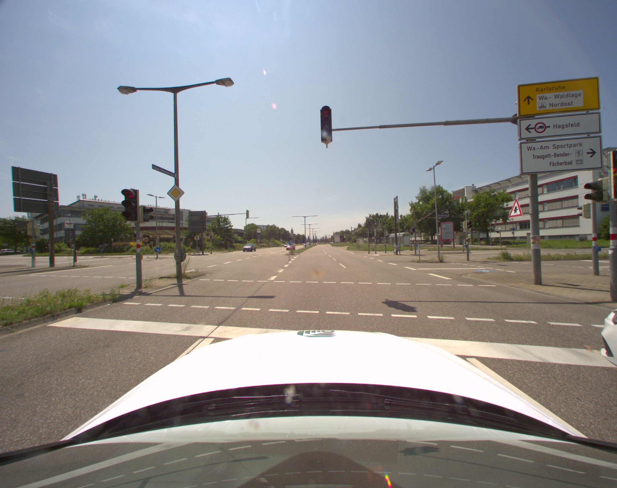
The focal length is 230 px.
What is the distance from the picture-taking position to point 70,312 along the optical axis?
5.20 meters

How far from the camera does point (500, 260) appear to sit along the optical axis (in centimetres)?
1623

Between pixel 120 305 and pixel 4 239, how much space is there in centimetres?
11124

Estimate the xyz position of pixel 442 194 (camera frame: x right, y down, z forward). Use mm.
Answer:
(33629, -12394, 60018)

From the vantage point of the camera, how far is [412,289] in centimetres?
732

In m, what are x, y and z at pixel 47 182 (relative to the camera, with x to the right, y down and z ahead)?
(-19.09, -4.30, 16.64)

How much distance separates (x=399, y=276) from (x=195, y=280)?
8.95 m

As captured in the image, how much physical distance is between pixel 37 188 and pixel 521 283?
2832 centimetres

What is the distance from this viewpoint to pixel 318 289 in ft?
24.8

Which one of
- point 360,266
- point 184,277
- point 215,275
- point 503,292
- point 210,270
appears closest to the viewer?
point 503,292

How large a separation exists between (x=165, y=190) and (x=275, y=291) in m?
7.64

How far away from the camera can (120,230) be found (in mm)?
45465

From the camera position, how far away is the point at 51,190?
16672 mm

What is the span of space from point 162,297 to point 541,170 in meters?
12.6

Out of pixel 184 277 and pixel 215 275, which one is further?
pixel 215 275

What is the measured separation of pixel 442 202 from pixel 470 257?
49116 mm

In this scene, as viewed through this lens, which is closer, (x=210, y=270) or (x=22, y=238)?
(x=210, y=270)

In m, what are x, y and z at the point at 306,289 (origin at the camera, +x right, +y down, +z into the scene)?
(-0.22, 1.53, 7.57)

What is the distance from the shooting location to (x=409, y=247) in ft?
143

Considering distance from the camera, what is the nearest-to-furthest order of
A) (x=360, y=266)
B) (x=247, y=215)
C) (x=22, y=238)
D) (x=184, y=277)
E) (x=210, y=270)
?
(x=184, y=277) < (x=210, y=270) < (x=360, y=266) < (x=247, y=215) < (x=22, y=238)

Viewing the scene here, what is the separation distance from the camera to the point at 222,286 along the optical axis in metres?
8.56

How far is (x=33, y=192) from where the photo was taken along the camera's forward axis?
52.4ft

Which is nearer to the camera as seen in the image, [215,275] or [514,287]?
[514,287]
